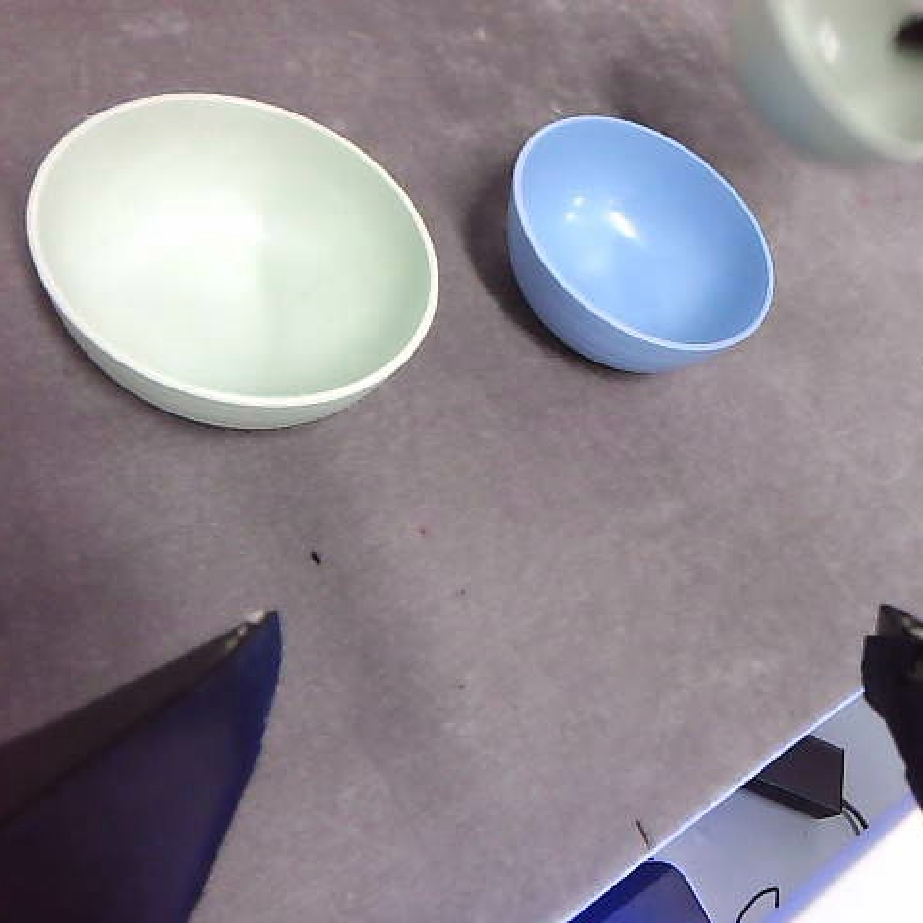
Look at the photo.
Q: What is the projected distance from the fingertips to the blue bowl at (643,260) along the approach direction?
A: Approximately 35.9 cm.
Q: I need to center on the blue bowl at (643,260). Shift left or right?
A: Right.
